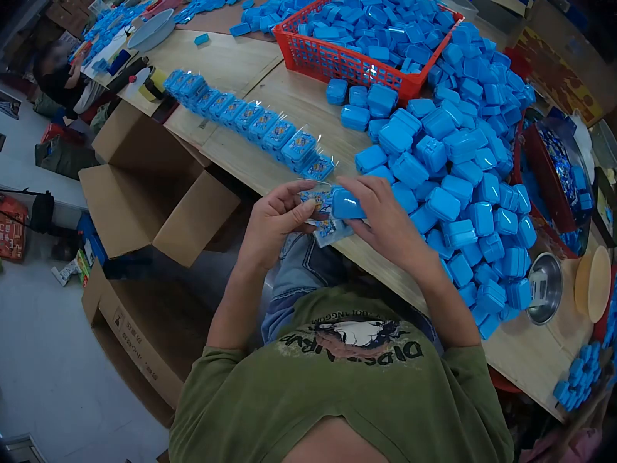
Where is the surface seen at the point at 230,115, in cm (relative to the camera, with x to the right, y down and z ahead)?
(-15.7, -23.9, 42.4)

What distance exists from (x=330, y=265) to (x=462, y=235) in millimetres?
318

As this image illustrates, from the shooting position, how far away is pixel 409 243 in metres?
0.274

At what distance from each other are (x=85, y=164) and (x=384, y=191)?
2584 mm

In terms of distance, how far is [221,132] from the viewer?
52.4 centimetres

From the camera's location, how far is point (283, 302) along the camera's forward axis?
0.520 m

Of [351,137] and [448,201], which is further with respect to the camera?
[351,137]

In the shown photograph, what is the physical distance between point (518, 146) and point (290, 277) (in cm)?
62.2

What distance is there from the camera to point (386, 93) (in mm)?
392

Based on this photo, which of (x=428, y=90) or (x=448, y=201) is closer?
(x=448, y=201)

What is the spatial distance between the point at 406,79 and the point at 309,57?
248 mm

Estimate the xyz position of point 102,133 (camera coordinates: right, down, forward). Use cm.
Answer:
(-101.6, -50.0, 75.7)

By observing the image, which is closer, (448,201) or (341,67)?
(448,201)

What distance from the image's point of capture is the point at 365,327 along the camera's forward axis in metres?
0.314

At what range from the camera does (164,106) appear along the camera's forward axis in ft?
1.876

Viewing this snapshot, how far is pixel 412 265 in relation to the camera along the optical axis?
0.280 meters

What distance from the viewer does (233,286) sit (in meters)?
0.309

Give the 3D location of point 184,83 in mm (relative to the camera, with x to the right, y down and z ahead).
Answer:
(-277, -339, 404)

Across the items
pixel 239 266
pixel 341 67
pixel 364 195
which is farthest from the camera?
pixel 341 67

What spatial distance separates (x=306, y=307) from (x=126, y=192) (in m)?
0.903

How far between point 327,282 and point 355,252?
0.122m

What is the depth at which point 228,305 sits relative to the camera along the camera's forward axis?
318 millimetres

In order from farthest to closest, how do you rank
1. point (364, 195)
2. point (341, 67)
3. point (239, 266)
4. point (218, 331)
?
point (341, 67), point (218, 331), point (239, 266), point (364, 195)
